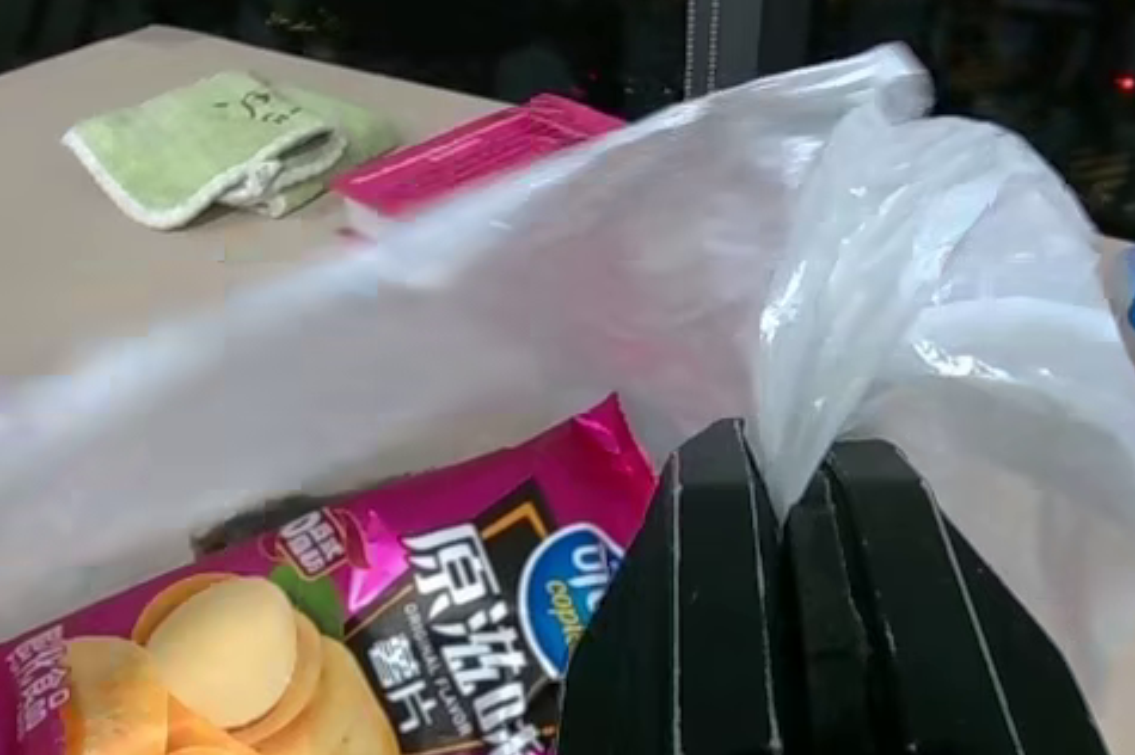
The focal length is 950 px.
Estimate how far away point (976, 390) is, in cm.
10.3
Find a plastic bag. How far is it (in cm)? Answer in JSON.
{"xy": [813, 261], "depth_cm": 9.5}
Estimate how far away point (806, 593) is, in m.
0.067
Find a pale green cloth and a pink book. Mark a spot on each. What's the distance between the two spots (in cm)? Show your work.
Pale green cloth: pixel (240, 142), depth ~ 56.0 cm
Pink book: pixel (393, 185), depth ~ 47.2 cm
Difference in the image plane ~ 12.6 cm
Depth difference = 56.0 - 47.2 = 8.8 cm
Straight-line distance = sqrt(difference in the image plane**2 + depth difference**2) = sqrt(12.6**2 + 8.8**2) = 15.4 cm
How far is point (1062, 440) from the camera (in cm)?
10.7
